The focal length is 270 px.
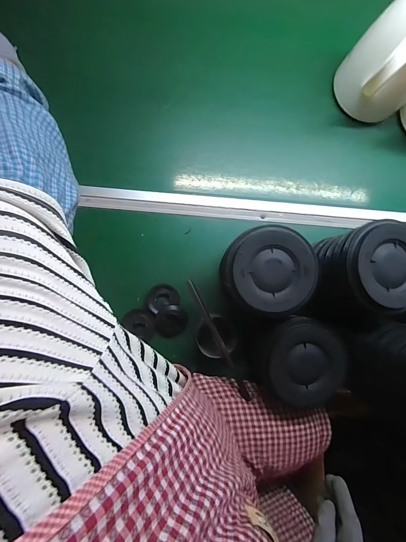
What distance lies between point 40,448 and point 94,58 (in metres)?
0.781

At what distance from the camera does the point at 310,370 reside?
1.381 feet

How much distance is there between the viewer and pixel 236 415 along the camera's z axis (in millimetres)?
446

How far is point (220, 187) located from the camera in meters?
0.530

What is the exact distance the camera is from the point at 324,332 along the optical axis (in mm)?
419

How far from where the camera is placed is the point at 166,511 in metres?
0.175

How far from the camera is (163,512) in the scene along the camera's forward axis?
17.2 centimetres

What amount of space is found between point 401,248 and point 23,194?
1.530 ft

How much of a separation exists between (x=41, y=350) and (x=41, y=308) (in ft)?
0.090

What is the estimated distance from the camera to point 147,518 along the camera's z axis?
158mm

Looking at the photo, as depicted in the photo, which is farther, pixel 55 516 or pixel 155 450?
pixel 155 450

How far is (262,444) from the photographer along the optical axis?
44.5 centimetres

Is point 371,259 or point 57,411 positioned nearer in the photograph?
point 57,411

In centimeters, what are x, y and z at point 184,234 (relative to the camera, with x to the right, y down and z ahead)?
(-3.6, -7.1, 52.3)

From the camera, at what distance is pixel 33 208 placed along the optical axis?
0.201 m

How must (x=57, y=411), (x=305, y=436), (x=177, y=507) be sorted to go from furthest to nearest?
(x=305, y=436) → (x=177, y=507) → (x=57, y=411)

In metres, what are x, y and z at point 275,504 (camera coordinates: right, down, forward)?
(0.139, 0.446, 0.520)

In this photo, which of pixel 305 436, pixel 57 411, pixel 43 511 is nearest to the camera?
pixel 43 511

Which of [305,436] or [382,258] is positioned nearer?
[382,258]

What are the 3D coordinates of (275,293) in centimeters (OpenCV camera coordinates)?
(10.8, 3.4, 40.7)

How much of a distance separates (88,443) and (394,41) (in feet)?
1.954

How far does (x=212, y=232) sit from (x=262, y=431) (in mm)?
355

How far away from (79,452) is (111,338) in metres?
0.098
